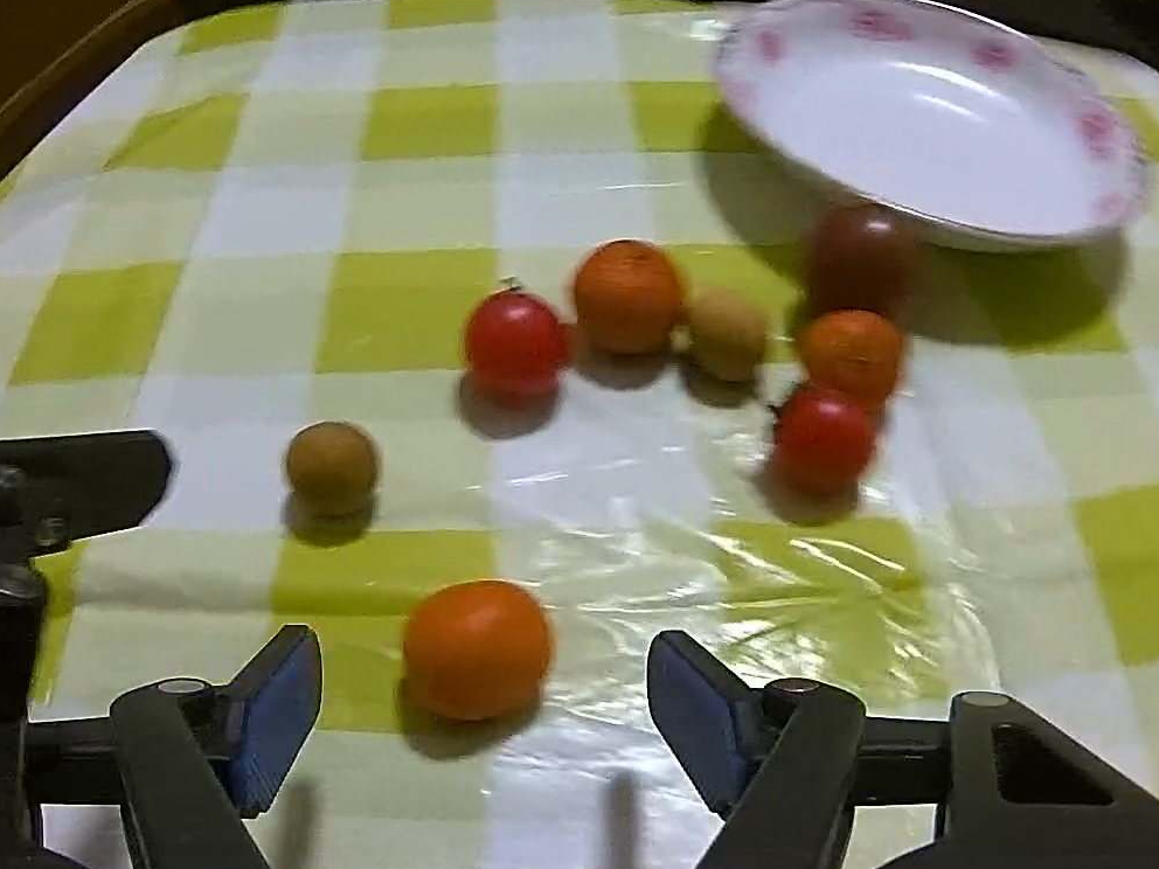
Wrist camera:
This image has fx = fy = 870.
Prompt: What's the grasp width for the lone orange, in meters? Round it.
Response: 0.03 metres wide.

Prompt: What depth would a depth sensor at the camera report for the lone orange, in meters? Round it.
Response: Its depth is about 0.17 metres.

